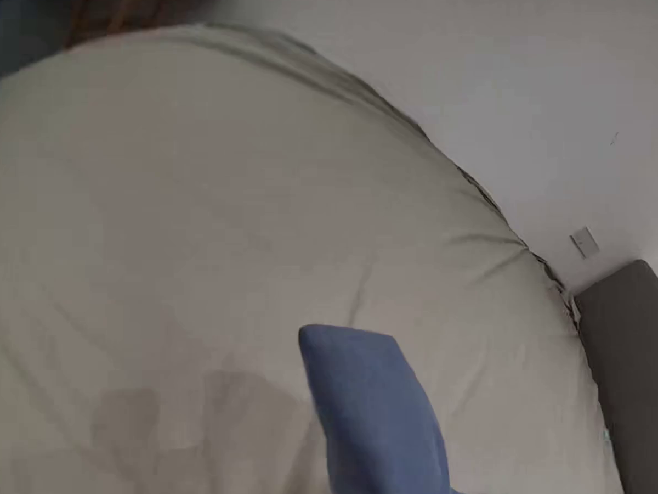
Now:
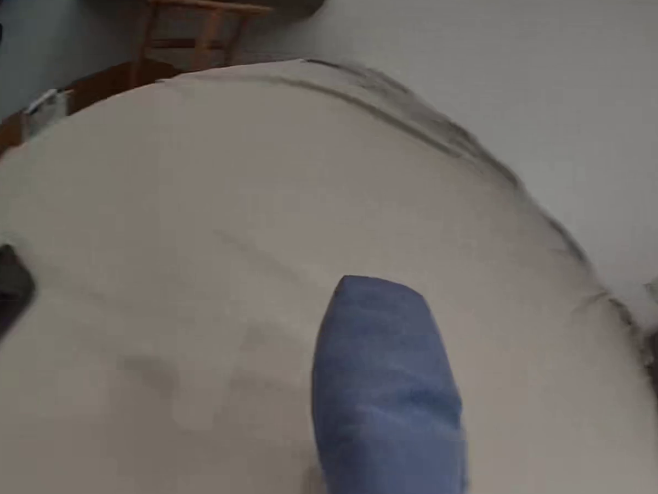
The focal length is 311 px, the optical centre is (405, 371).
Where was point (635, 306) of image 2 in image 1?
[557, 261]
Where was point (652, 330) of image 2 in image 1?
[579, 288]
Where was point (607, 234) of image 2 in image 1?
[520, 183]
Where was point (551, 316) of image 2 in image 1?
[411, 225]
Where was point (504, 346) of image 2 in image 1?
[308, 225]
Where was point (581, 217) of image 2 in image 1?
[489, 167]
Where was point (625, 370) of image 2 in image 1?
[533, 310]
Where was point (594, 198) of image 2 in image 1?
[502, 146]
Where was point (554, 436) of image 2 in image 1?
[374, 325]
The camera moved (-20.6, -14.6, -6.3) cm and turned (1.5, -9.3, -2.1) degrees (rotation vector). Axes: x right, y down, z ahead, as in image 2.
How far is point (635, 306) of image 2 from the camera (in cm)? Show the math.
In image 1: (557, 261)
Lens distortion: too large to triangulate
Estimated depth ≈ 136.4 cm
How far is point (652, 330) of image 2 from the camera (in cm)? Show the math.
In image 1: (579, 288)
Lens distortion: too large to triangulate
Estimated depth ≈ 142.4 cm
